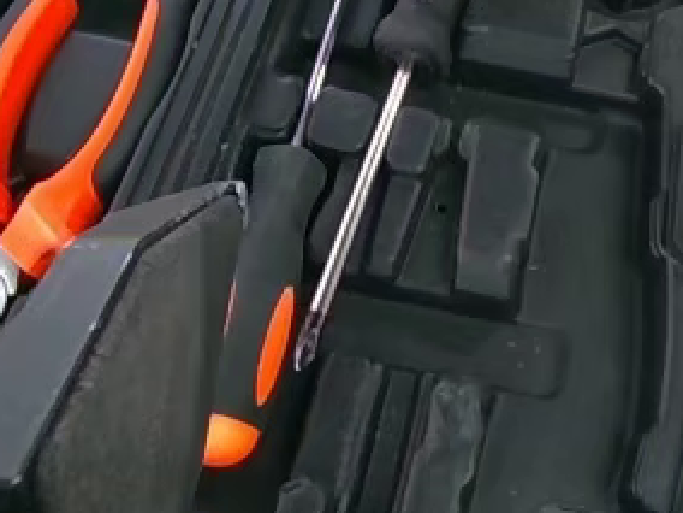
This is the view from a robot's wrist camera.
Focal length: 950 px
Which has the lower depth value, the spot at <554, 453> or the spot at <169, 6>? -> the spot at <554, 453>
Let me check the distance from the black-and-orange handle at <270, 287> to the spot at <645, 99>. -> 0.115 metres
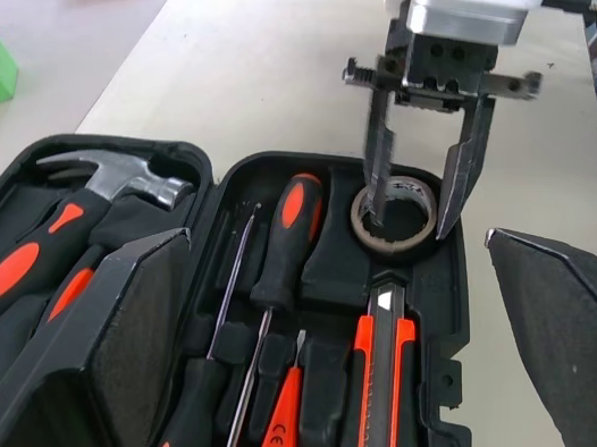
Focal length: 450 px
Which has the lower depth value, the small round dark tape roll at <394, 210> or the black-orange utility knife at <383, 374>? -> the black-orange utility knife
Let me check the distance from the black-and-orange-handled screwdriver at <287, 236> to the black-orange utility knife at <383, 374>. -> 0.081 metres
